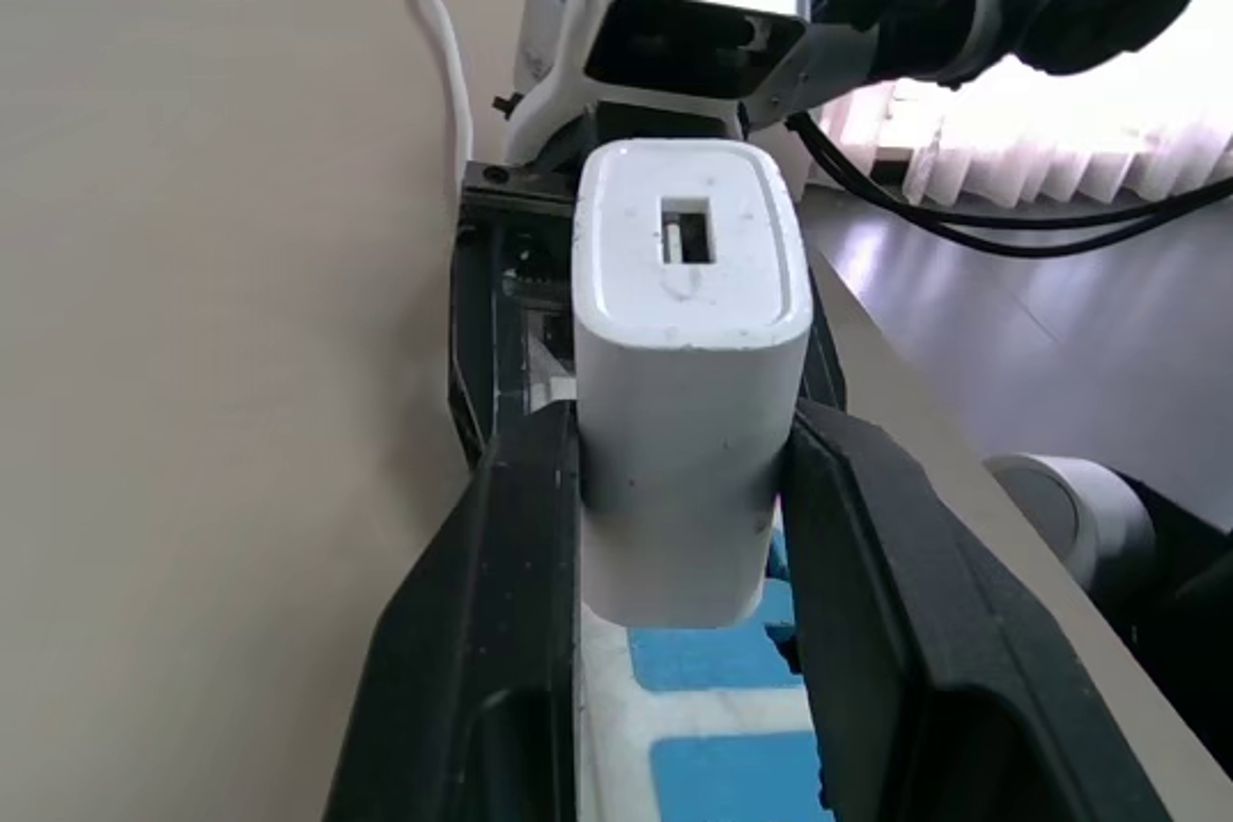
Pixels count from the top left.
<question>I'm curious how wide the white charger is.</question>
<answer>0.9 inches</answer>
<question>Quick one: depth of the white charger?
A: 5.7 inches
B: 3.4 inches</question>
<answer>B</answer>
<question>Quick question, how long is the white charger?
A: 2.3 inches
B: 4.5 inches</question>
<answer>A</answer>
